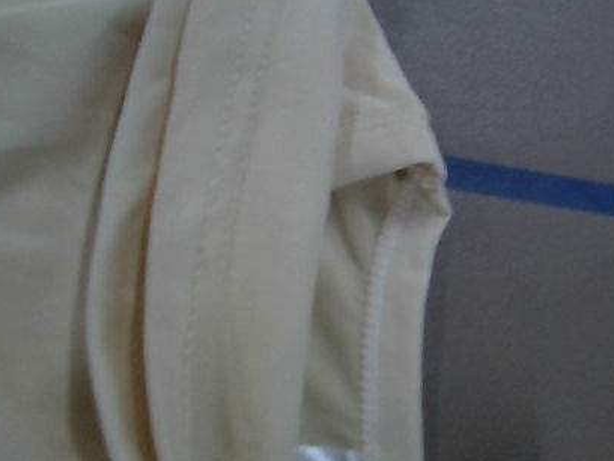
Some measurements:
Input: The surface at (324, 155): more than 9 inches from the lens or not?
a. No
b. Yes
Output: a.
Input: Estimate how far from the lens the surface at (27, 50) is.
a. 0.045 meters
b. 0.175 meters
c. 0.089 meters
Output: b.
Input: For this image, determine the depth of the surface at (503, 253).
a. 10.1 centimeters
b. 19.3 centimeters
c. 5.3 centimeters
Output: b.
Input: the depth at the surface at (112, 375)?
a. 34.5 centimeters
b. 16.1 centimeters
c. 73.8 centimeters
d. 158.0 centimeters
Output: b.
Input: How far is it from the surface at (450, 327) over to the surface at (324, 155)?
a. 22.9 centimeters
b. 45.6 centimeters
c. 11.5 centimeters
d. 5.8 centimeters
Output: d.
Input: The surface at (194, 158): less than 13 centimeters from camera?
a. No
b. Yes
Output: a.
